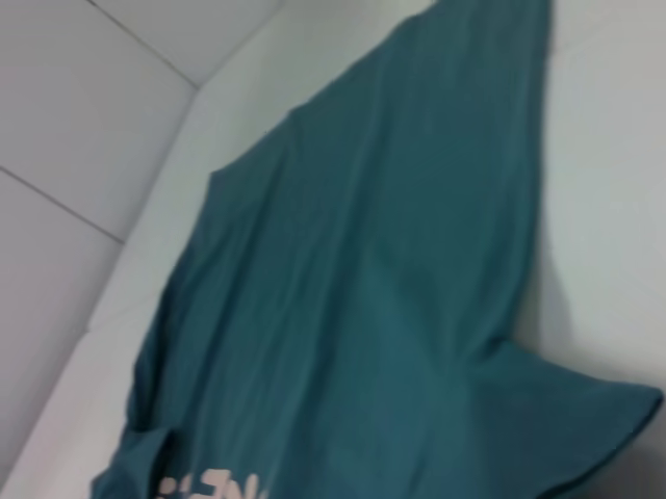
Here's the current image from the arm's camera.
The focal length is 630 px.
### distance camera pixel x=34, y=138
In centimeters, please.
105 cm

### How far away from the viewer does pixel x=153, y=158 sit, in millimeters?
1189 mm

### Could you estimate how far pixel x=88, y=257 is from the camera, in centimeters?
107 cm

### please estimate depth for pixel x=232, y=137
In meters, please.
0.94 m

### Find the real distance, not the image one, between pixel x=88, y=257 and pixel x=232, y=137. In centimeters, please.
34 cm

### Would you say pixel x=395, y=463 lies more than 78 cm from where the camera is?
no

